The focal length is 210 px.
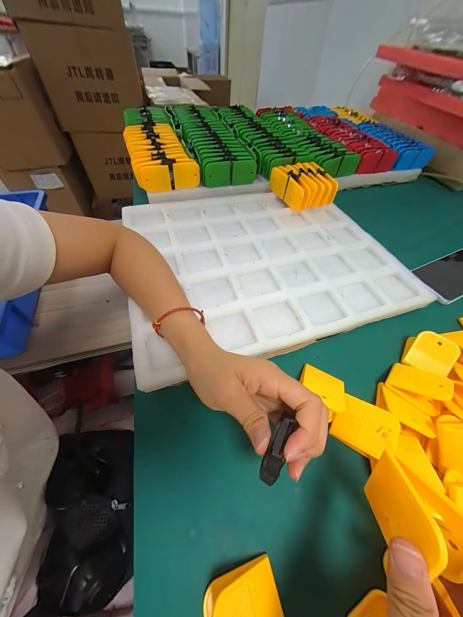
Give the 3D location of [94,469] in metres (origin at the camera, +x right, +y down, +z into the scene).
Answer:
(-0.187, 0.220, 0.291)

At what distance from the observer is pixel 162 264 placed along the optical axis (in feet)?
0.853

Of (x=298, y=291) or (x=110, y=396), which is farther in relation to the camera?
(x=110, y=396)

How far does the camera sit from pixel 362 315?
29.4 centimetres

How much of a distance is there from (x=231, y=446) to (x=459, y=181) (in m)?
0.850

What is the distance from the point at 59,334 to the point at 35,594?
12.97 inches

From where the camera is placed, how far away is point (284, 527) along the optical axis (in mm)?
185

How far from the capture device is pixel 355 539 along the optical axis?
0.587 ft

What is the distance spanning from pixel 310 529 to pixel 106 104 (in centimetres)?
181.0

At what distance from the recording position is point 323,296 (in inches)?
12.81

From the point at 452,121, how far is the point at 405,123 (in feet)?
0.554

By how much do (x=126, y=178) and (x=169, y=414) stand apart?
1792 mm

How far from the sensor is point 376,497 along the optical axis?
154mm

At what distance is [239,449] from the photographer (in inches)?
8.65

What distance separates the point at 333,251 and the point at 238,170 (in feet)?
0.876

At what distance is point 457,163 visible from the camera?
568 mm

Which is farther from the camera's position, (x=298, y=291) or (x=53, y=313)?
(x=53, y=313)

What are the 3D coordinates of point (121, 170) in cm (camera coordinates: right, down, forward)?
(-76.2, -95.7, 147.1)

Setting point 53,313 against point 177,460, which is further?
point 53,313

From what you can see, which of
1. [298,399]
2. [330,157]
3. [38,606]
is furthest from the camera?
[330,157]

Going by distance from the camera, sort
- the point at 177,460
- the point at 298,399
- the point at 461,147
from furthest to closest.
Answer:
the point at 461,147, the point at 177,460, the point at 298,399

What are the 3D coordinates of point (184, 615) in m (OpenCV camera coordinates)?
(-0.034, 0.224, 0.155)

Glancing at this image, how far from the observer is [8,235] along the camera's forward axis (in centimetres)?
16.2
